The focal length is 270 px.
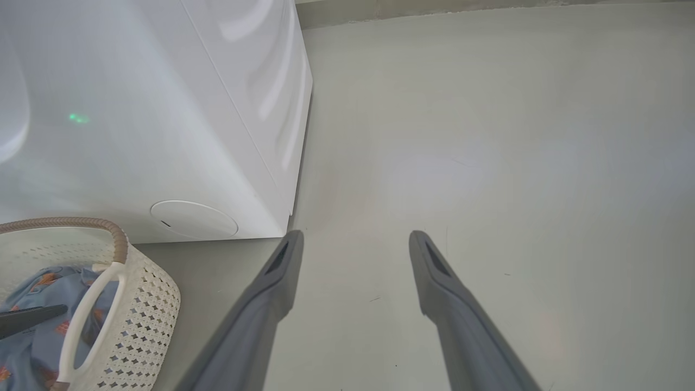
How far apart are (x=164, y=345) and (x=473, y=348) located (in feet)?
1.322

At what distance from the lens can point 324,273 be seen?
0.363 meters

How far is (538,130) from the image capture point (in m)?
0.464

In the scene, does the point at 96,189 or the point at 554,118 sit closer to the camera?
the point at 96,189

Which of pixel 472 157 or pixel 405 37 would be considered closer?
pixel 472 157

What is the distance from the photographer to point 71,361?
0.205 m

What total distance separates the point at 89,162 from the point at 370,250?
0.325 metres

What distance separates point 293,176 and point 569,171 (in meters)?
0.429

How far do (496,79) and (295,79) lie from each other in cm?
42.1

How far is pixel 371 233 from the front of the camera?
0.389m

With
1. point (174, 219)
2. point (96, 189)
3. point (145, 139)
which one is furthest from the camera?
point (174, 219)

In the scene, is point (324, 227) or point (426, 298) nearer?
point (426, 298)

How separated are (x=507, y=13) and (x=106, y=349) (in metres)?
1.070

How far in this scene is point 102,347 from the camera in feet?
0.782

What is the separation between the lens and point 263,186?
1.034 feet

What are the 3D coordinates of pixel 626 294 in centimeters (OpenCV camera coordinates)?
(32.8, 11.8, 29.7)

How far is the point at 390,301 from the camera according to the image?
0.331 metres

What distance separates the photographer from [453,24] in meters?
0.737

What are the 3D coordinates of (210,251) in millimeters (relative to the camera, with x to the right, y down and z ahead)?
(-204, 88, 406)

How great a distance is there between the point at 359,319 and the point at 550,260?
0.251 meters

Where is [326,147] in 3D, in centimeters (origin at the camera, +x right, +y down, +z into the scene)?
(-3.6, -8.5, 50.8)

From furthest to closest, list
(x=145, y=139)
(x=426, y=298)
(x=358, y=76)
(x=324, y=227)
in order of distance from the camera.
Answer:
(x=358, y=76) > (x=324, y=227) > (x=145, y=139) > (x=426, y=298)

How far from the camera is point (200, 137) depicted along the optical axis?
0.222 metres
